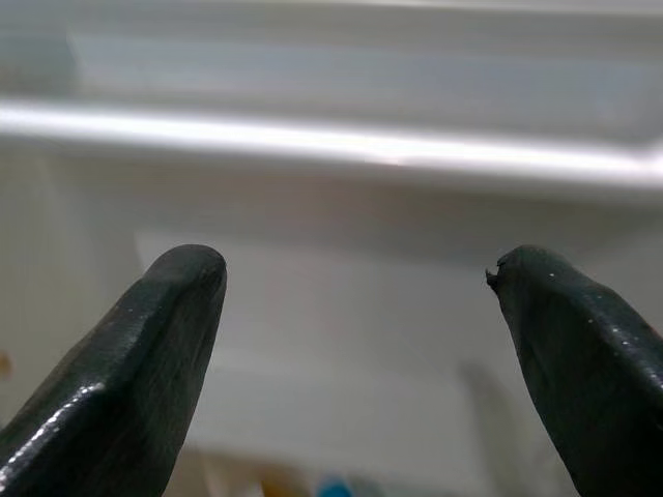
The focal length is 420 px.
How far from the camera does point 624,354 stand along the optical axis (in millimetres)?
62

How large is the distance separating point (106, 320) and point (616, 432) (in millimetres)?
80

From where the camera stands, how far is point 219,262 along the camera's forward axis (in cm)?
9.3

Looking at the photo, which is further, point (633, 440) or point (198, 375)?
point (198, 375)

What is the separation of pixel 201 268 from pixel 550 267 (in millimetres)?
70

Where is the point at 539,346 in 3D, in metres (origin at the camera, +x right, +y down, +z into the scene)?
(0.041, 0.020, 0.082)

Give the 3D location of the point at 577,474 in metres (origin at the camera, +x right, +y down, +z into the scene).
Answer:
(0.042, 0.039, 0.071)

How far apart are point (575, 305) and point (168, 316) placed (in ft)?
0.225

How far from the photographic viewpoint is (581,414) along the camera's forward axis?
0.070 metres

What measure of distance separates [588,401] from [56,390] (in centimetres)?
8.0

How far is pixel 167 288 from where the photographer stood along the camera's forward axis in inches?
2.89

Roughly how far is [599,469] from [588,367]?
16 mm

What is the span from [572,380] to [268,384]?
9.79 inches

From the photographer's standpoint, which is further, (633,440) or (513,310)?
(513,310)

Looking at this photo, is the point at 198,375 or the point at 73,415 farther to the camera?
the point at 198,375

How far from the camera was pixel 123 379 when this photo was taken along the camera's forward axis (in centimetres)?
5.7

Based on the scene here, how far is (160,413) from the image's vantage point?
0.066 m

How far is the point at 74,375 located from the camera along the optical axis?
57 millimetres

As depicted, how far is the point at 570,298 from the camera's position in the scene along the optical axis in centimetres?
7.3

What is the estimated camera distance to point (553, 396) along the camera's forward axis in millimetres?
77

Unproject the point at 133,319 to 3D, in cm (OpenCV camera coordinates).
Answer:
(-3.1, 1.2, 6.5)
